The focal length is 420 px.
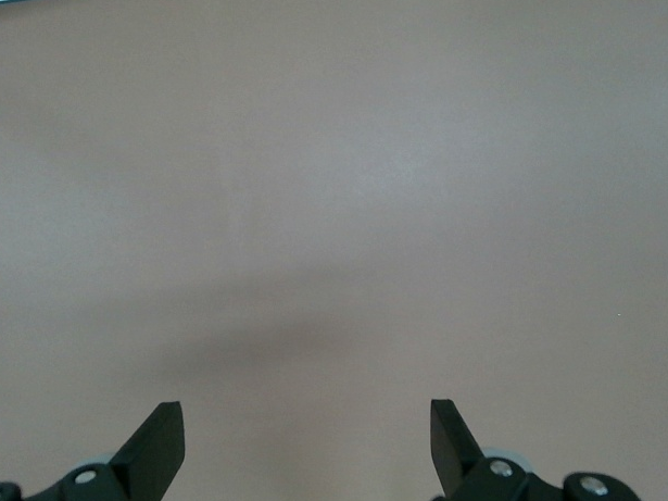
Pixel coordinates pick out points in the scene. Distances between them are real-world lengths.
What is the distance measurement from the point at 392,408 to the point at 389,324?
13.6 cm

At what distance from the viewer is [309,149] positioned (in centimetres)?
62.7

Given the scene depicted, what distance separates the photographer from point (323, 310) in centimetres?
65.1

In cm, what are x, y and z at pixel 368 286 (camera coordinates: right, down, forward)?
(5.3, 5.5, 64.6)

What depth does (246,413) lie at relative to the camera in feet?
2.199

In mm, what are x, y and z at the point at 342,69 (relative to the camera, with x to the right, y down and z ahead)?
(13, -265, 614)

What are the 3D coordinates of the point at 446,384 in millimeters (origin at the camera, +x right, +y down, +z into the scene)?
(178, 210, 656)

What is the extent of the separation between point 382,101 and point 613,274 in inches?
17.16

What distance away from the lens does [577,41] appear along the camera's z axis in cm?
60.1

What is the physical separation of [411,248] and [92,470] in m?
0.563

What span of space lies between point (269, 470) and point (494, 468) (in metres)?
0.668

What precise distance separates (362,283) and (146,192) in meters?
0.357

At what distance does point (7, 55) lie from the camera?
62.5 centimetres

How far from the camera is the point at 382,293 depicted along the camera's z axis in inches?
25.44

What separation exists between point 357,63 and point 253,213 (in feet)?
0.880

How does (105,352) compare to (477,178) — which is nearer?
(477,178)

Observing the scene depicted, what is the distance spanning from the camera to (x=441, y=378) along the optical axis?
2.151ft

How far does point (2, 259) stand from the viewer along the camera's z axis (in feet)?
2.151

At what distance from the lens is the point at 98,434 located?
0.681m

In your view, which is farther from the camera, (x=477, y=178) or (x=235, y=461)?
(x=235, y=461)

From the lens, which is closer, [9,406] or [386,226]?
[386,226]
